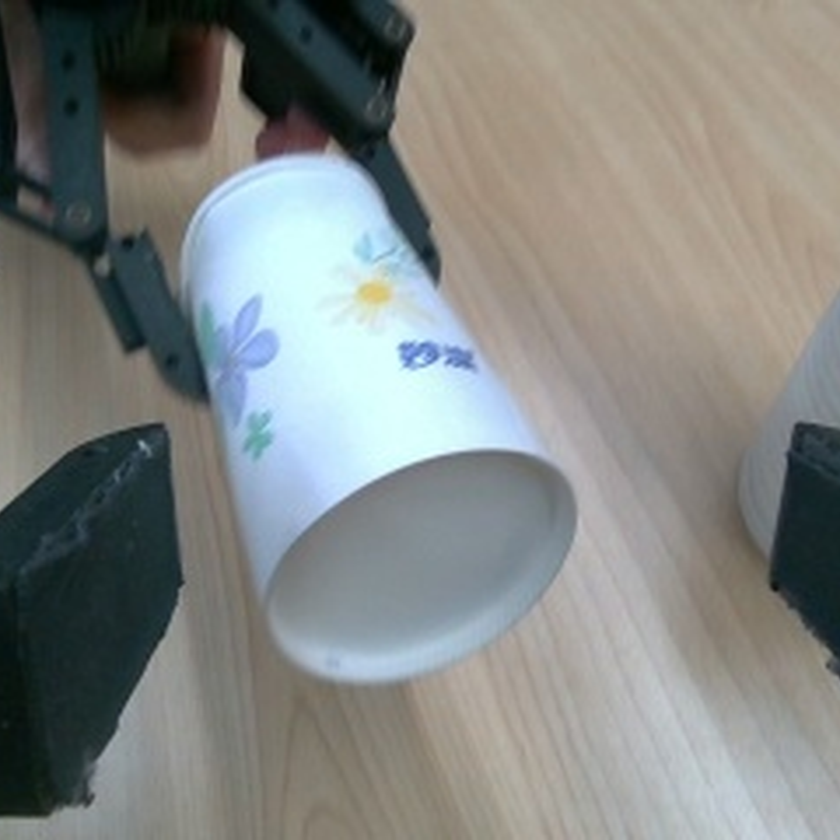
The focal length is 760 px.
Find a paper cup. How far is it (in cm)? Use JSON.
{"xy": [397, 481], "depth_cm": 12.3}
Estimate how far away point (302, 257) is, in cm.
14.8
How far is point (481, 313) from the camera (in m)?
0.297
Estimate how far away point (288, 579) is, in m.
0.126
